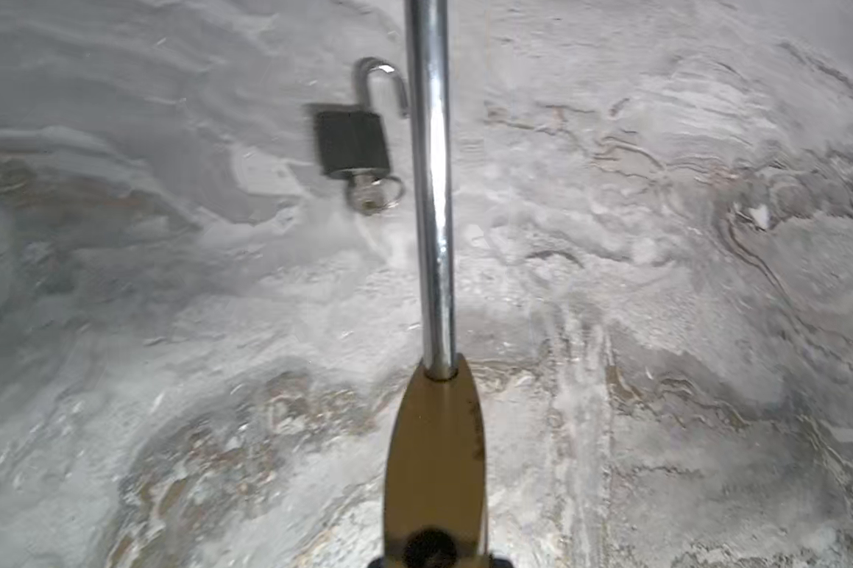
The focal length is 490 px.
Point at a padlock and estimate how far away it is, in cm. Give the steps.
Location: (349, 132)
Edge pixels: (356, 209), (364, 58)
Span in pixels = sqrt((364 - 356)**2 + (209 - 58)**2) = 151 px
Real span ~ 7.8 cm
Distance = focal length * real span / span in pixels = 490 * 7.8 / 151 = 25.3 cm
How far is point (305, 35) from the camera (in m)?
0.245
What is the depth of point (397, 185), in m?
0.248
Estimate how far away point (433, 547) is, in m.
0.066
